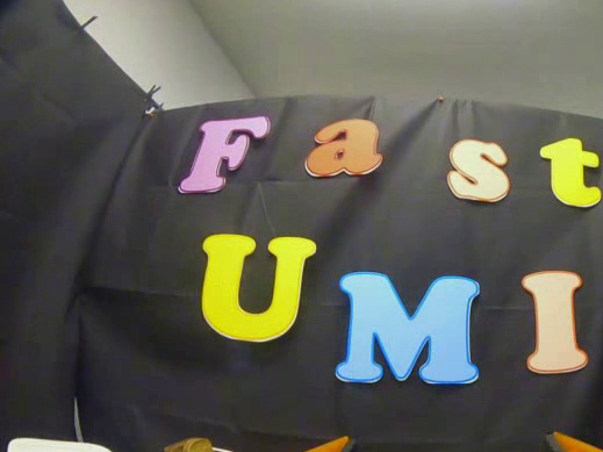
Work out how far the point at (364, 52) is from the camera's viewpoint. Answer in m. Somewhere near 2.430 m.
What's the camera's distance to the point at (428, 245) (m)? I'd estimate 0.912 m.
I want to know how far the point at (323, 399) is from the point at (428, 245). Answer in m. Roughly 0.511 m in a straight line.
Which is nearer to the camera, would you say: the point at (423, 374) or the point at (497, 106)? The closer one is the point at (423, 374).
